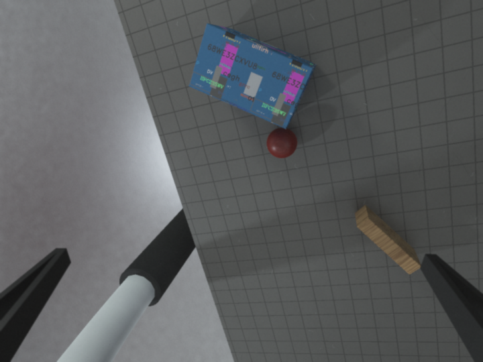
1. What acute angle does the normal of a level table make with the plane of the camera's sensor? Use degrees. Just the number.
64
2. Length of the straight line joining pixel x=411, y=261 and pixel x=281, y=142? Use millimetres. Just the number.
244
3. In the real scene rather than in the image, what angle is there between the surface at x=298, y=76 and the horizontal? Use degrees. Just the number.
0
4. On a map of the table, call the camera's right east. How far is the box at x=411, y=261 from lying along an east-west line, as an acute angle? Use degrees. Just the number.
40
